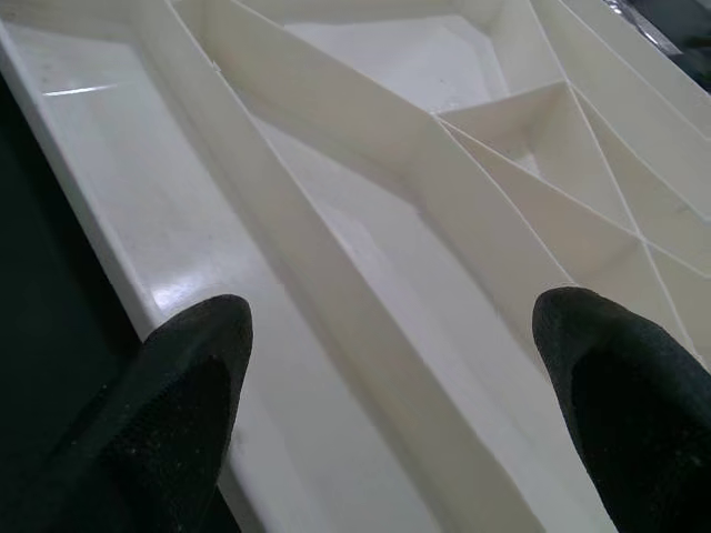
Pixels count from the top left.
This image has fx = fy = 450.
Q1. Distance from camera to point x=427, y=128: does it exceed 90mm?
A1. yes

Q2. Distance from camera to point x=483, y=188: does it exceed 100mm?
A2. yes

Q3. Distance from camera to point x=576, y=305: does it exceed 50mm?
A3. yes

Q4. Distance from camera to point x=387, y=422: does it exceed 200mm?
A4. no

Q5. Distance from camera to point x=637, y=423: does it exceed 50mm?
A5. yes

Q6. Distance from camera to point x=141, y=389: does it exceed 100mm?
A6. no

